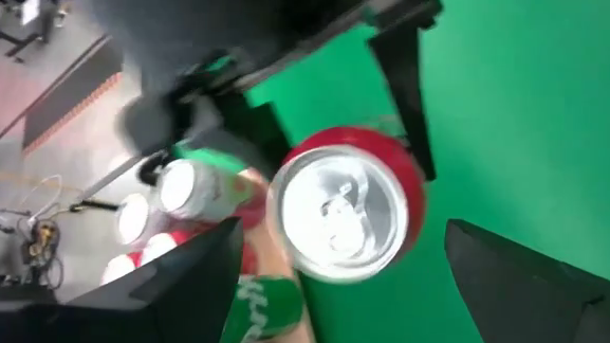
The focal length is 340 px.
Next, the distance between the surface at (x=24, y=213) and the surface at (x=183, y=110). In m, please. About 3.42 m.
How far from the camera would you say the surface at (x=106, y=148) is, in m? The surface at (x=106, y=148) sits about 2.37 m away.
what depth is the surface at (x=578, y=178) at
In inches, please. The surface at (x=578, y=178) sits about 12 in away.
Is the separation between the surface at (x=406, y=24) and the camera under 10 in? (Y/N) Y
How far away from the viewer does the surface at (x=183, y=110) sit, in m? That's 0.16 m.
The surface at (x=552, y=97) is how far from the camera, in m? The depth is 0.34 m.
